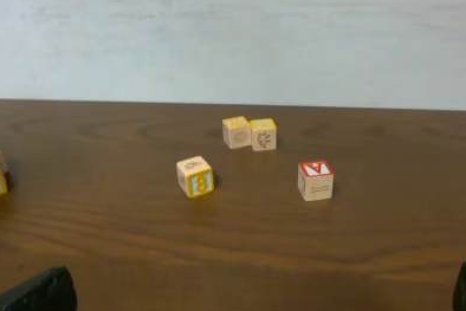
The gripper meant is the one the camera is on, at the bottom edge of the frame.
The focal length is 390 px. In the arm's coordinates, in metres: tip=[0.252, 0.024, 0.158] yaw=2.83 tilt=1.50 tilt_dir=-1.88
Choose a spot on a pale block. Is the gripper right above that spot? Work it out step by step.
Pale block: pixel (193, 168)
Going straight down, the gripper lands: below the image
Error right in the image ≈ -0.072 m
Error up in the image ≈ 0.277 m
Image right, in the arm's axes = (cos(yaw), sin(yaw)) = (cos(2.83), sin(2.83)) = (-0.952, 0.307)
Image up, in the arm's axes = (-sin(yaw), cos(yaw)) = (-0.307, -0.952)
Move = error right × image right + error up × image up = -0.072 × (-0.952, 0.307) + 0.277 × (-0.307, -0.952) = (-0.016, -0.286) m
Target = tip + move = (0.252, 0.024) + (-0.016, -0.286) = (0.236, -0.262) m
Length of the move = √((-0.016)² + (-0.286)²) = 0.286 m
Lined up (within 0.02 m)? 0.286 ≥ 0.02, so no
